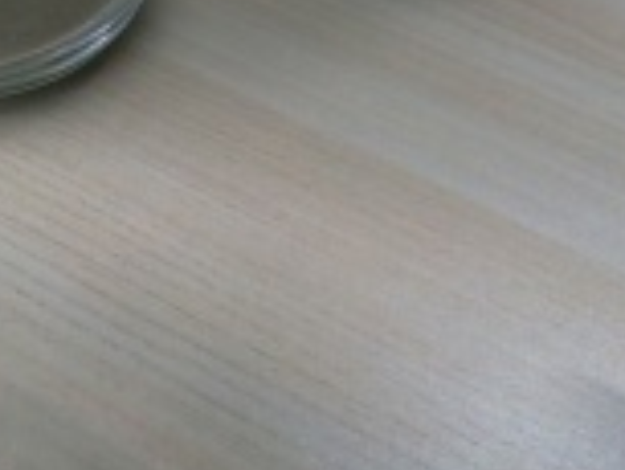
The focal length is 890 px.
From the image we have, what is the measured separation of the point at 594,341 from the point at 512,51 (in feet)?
0.227

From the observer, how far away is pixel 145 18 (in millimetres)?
195

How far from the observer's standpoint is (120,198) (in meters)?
0.163

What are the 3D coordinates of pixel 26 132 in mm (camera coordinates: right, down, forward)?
(-56, -20, 172)

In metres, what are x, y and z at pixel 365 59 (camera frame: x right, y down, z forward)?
(0.010, -0.036, 0.189)

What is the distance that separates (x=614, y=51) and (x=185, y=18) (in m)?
0.089

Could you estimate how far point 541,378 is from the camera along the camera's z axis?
145mm

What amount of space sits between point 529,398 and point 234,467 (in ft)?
0.158

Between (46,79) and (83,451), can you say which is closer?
(83,451)

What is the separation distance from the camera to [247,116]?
17.8 centimetres

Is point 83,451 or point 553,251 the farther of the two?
point 553,251

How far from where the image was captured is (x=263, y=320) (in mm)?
149

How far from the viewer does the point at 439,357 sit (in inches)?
5.76

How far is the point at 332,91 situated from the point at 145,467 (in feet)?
0.286

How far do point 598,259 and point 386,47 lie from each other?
2.50 inches

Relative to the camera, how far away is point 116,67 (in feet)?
0.605

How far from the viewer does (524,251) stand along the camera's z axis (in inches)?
6.33

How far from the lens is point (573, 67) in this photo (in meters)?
0.190

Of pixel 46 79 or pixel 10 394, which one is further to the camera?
pixel 46 79

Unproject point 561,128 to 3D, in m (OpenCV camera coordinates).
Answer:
(0.047, -0.020, 0.179)

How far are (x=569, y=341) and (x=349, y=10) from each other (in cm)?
8.9
